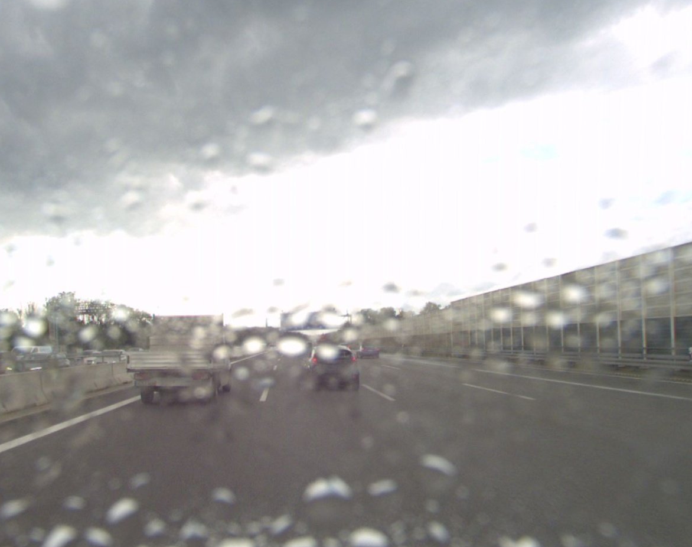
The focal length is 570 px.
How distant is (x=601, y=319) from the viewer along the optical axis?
33103 mm

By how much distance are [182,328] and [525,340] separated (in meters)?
33.4

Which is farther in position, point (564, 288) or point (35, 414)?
point (564, 288)

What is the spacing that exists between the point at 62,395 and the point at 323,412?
7201 millimetres

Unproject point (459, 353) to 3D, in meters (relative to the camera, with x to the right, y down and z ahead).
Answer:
(9.81, 7.33, 53.53)

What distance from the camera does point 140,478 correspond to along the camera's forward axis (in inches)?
239

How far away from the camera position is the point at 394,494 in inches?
223

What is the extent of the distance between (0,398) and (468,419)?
9744 millimetres

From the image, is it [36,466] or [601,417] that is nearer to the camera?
[36,466]

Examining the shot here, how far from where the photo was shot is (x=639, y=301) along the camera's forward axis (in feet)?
98.3

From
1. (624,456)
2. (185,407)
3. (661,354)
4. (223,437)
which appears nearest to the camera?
(624,456)

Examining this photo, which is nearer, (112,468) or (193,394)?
(112,468)

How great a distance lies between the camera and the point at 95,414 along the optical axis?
11.8m

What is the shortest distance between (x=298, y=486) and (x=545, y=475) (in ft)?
9.32

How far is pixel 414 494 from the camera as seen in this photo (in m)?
5.77

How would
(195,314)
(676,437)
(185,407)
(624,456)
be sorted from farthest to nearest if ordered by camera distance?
(195,314) > (185,407) > (676,437) > (624,456)

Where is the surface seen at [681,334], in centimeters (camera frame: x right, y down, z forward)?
(1416, 274, 2708)

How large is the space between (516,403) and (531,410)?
1.43 meters

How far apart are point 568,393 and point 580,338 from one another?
18.6m

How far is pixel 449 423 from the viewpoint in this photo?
10.9 m

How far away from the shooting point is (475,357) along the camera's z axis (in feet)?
167

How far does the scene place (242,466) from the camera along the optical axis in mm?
6861

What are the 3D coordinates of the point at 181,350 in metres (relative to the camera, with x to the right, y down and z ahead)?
(-4.06, 1.84, 13.38)
